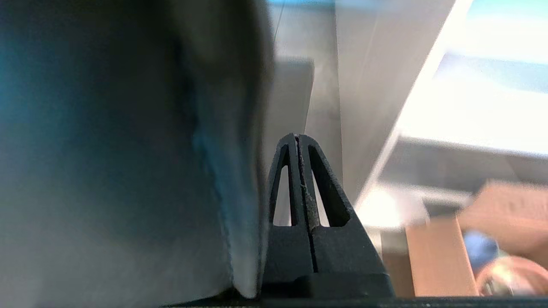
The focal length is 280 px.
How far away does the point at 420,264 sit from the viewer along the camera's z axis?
28.82 inches

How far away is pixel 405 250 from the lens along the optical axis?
2.642ft

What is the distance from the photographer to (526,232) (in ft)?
2.14
